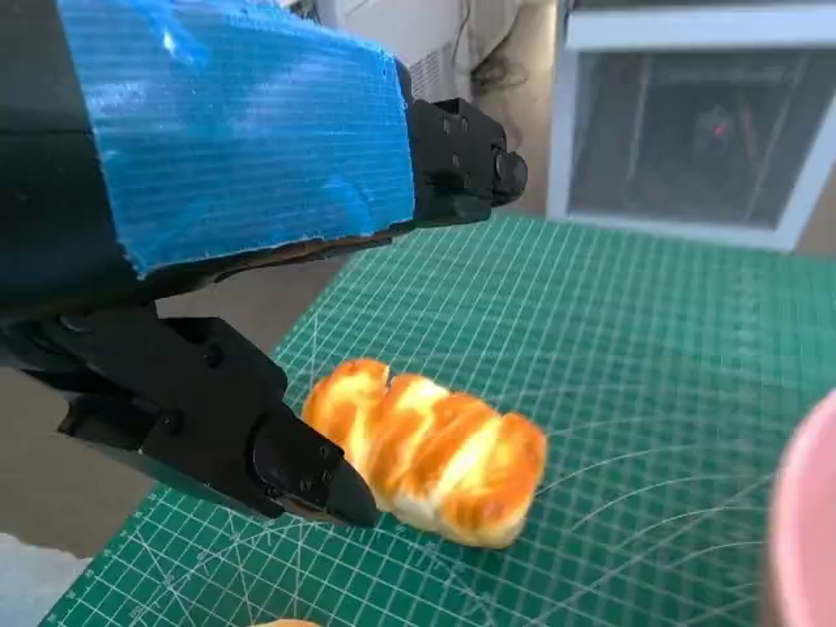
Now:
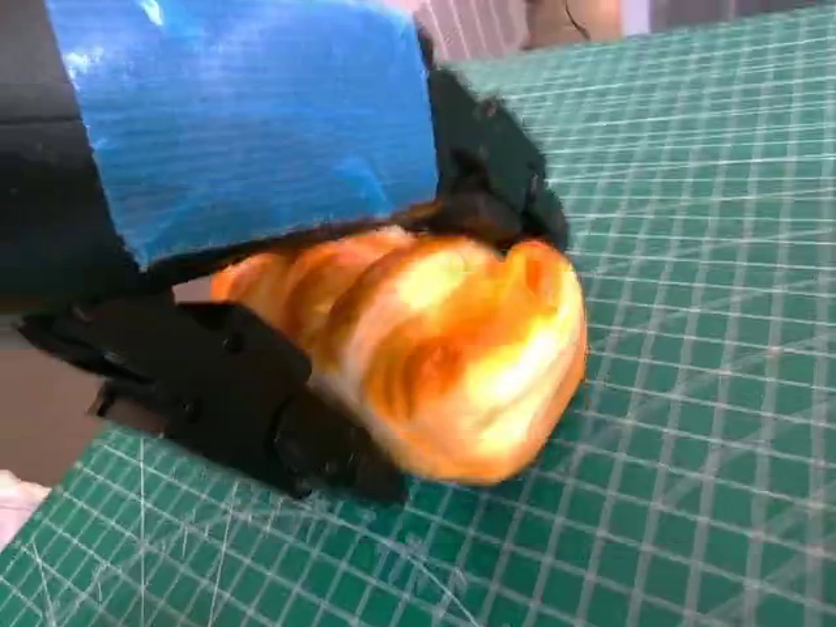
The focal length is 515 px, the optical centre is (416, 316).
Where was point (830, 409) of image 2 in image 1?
[648, 490]
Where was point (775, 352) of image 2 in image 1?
[628, 457]
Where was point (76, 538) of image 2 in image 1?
[176, 533]
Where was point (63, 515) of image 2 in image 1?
[160, 516]
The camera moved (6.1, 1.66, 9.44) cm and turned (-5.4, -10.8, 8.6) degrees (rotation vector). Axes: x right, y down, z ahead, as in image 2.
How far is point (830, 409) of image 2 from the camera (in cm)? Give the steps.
In image 1: (648, 490)
Lens distortion: small
Corrected for the turn = (648, 490) rotated by (5.4, 10.8, -8.6) degrees = (792, 407)
Shift in x = 792 - 830 = -38 px
Pixels from centre = 792 - 416 = 376 px
Depth = (focal length × move right - pixels from centre × move ahead) / shift = (515 × 6.1 - 376 × 9.44) / (-38) = (3141.5 - 3549.44) / (-38) = -407.94 / (-38) = 10.7 cm
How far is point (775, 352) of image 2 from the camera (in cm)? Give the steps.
In image 1: (628, 457)
Lens distortion: small
Corrected for the turn = (628, 457) rotated by (5.4, 10.8, -8.6) degrees = (764, 375)
Shift in y = 375 - 352 = 23 px
Pixels from centre = 375 - 316 = 59 px
Depth = (focal length × move down - pixels from centre × move ahead) / shift = (515 × 1.66 - 59 × 9.44) / 23 = (854.9 - 556.96) / 23 = 297.94 / 23 = 13.0 cm
